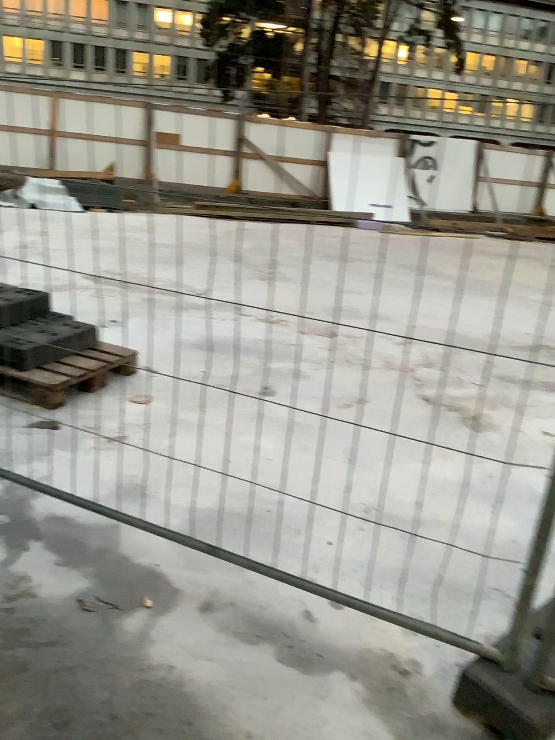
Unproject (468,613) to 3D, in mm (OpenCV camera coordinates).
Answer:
(675, 883, 2158)

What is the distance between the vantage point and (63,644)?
1855 millimetres

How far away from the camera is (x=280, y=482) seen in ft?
9.41

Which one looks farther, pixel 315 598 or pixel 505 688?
pixel 315 598

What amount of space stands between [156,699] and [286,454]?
155 cm

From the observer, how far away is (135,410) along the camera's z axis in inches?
139

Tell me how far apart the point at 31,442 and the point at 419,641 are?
206cm

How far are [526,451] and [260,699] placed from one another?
2.18m

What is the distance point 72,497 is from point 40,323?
185 centimetres

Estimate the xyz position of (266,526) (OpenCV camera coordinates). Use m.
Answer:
(-0.04, 0.68, 2.55)

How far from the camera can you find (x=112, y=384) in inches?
152

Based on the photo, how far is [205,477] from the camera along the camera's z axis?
2.87 metres

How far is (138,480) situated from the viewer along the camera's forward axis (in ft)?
9.16

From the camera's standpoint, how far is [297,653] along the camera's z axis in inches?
75.4

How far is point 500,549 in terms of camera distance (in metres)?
2.52

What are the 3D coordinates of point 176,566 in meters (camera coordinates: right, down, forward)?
(-0.36, 0.74, 2.23)

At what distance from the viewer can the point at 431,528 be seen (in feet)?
8.68

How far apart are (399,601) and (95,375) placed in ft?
7.80

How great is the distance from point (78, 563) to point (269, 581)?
69 centimetres
